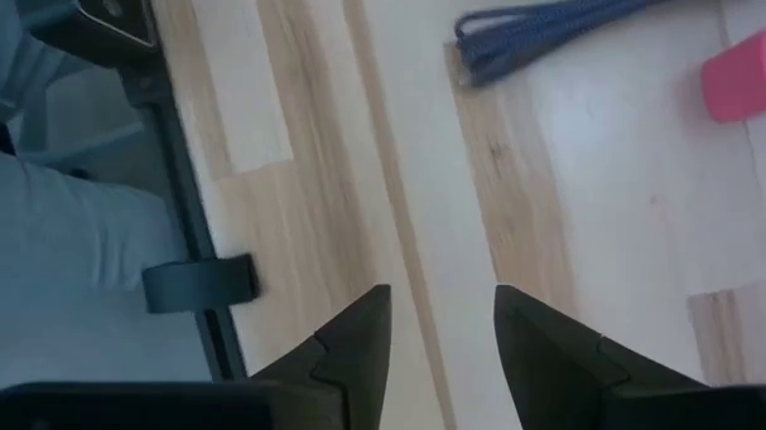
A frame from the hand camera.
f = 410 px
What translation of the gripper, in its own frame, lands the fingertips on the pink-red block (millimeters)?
132 millimeters right, 56 millimeters up and 81 millimeters forward, gripper frame.
